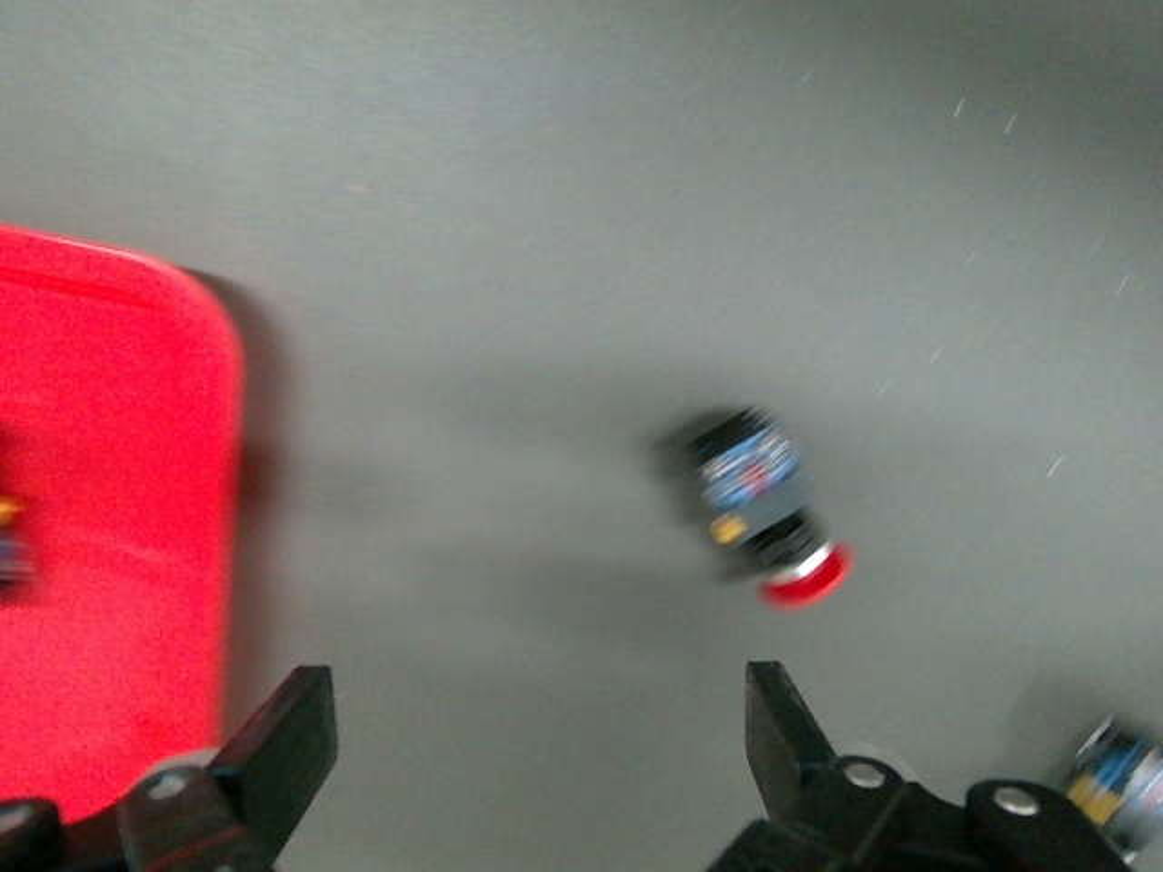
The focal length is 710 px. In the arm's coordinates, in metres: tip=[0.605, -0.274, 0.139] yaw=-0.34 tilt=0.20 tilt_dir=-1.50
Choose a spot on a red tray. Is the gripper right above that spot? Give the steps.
Red tray: at (108, 547)
Going straight down, the gripper lands at: (534, 506)
Gap right in the picture: about -0.175 m
Gap up in the picture: about -0.009 m
Picture right, in the arm's axes = (cos(yaw), sin(yaw)) = (cos(-0.34), sin(-0.34)) = (0.943, -0.333)
Picture up, in the arm's axes = (-sin(yaw), cos(yaw)) = (0.333, 0.943)
Move = gap right * picture right + gap up * picture up = -0.175 * (0.943, -0.333) + (-0.009) * (0.333, 0.943) = (-0.168, 0.050) m
Target = tip + move = (0.605, -0.274) + (-0.168, 0.050) = (0.437, -0.224) m
Distance to move = sqrt((-0.168)^2 + 0.050^2) = 0.175 m
Lined up (within 0.02 m)? 0.175 >= 0.02, so no
